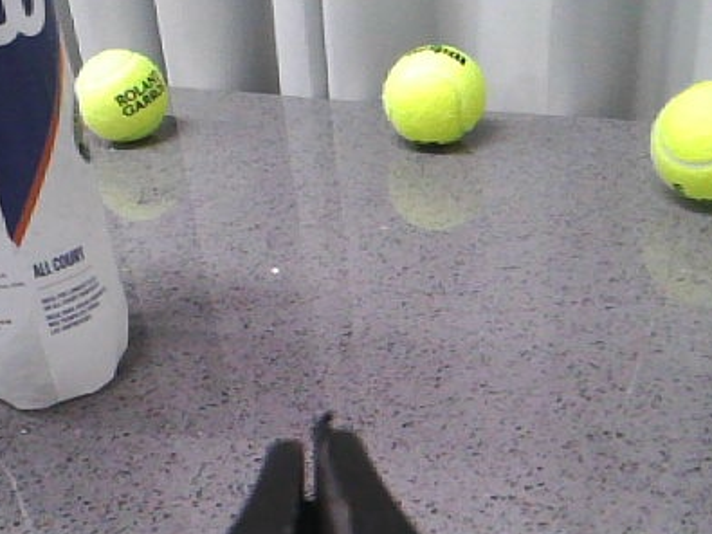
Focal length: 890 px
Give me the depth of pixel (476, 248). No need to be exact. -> 485 mm
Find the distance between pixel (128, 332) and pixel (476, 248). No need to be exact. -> 190 mm
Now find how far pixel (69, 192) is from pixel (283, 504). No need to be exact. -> 270 mm
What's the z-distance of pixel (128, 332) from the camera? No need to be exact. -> 430 mm
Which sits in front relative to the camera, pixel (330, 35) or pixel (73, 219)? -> Pixel (73, 219)
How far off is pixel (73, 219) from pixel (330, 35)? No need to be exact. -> 390 mm
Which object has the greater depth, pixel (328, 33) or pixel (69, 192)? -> Pixel (328, 33)
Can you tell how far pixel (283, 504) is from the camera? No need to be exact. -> 93 mm
